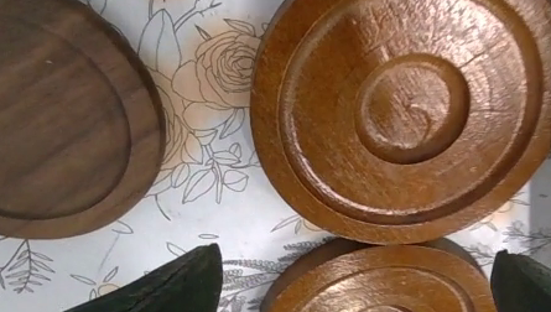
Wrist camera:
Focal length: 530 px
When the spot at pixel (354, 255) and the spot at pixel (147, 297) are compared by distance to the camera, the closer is the spot at pixel (147, 297).
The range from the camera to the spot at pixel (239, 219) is 20.9 centimeters.
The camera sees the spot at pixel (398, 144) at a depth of 18.6 centimeters.
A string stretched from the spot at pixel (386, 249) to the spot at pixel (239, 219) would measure 5.9 centimeters.
